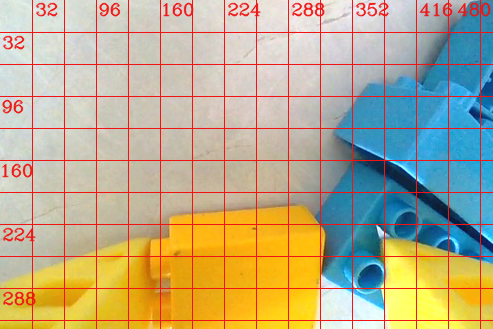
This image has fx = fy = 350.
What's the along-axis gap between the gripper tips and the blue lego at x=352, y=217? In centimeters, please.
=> 0.7cm.
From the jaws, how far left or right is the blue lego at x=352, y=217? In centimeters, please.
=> Right 2.3cm.
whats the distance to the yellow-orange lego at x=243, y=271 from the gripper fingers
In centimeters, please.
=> 1.0cm.
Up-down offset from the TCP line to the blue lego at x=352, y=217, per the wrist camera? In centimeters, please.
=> Up 0.7cm.
